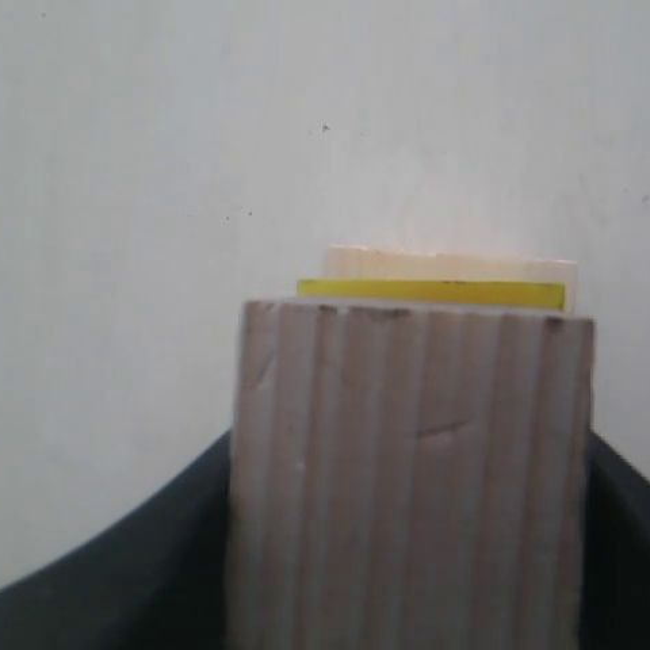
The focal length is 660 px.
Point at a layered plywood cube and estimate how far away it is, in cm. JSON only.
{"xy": [406, 454], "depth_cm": 8.7}
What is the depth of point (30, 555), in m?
0.29
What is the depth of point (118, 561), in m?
0.07
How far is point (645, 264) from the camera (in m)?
0.28
